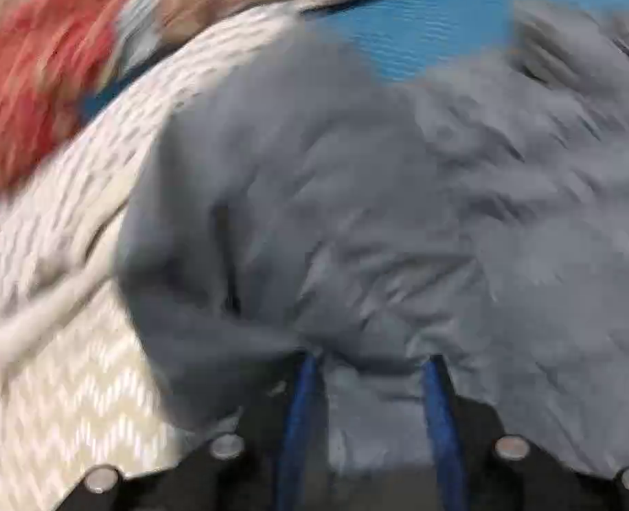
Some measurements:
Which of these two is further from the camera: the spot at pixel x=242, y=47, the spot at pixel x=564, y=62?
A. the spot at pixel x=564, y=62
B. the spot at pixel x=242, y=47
B
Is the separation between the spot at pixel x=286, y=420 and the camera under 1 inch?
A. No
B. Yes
A
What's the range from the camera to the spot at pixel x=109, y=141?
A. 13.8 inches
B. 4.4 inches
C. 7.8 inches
A
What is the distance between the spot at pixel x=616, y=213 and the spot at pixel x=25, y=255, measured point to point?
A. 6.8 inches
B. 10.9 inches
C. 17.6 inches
C
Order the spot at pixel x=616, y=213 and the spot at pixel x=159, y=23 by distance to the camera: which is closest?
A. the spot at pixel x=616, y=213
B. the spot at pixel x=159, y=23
A
